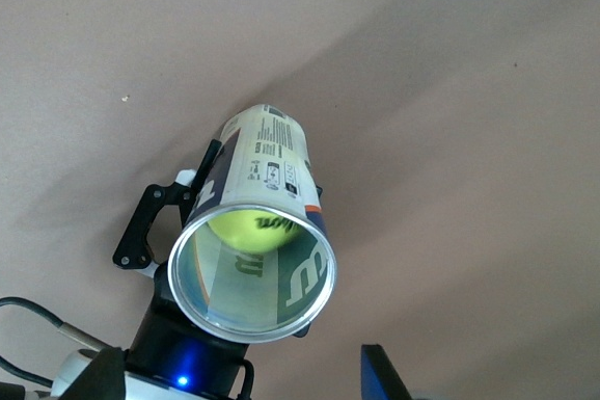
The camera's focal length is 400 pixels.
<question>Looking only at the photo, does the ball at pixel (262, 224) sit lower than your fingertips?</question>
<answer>no</answer>
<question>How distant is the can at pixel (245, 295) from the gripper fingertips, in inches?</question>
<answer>about 2.5 inches</answer>
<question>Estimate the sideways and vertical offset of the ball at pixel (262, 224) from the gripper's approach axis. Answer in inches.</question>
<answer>0.3 inches right, then 1.6 inches up</answer>
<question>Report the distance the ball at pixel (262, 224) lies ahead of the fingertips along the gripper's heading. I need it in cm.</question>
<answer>about 7.9 centimetres</answer>
